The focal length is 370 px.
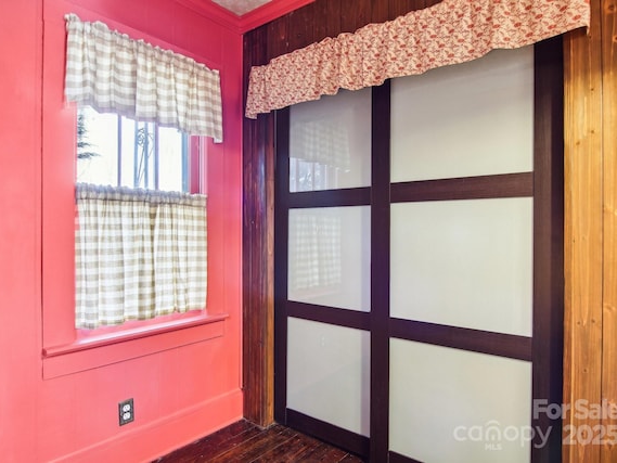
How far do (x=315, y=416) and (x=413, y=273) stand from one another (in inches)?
45.7

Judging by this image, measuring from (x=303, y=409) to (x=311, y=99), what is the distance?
1.97 m

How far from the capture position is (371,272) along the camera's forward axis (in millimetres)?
2099

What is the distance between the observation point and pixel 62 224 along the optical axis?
1.75 meters

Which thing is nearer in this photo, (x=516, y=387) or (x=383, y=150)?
(x=516, y=387)

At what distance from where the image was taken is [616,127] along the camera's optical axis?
1.43 m

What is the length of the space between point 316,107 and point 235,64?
710mm

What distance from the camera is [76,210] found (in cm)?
179

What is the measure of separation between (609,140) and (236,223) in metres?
2.05

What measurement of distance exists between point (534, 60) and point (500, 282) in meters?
1.01

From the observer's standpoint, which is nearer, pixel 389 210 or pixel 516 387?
pixel 516 387

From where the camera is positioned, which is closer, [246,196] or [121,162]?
[121,162]

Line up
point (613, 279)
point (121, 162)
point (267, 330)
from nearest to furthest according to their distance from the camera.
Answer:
point (613, 279) < point (121, 162) < point (267, 330)

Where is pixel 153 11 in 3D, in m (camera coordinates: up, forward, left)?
(1.28, 2.10, 0.90)

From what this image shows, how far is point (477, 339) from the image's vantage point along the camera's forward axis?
1777mm

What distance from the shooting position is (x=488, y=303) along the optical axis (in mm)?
1759

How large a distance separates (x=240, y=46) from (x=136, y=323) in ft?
6.50

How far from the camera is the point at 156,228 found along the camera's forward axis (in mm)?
2064

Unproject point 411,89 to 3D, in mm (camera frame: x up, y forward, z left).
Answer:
(766, 1987, -554)

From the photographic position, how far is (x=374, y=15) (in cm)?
199

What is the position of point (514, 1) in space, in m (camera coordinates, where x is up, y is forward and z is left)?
(0.95, 1.54, -0.85)

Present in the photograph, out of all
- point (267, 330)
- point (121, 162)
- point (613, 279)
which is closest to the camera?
point (613, 279)

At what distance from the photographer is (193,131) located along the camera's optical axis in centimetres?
220
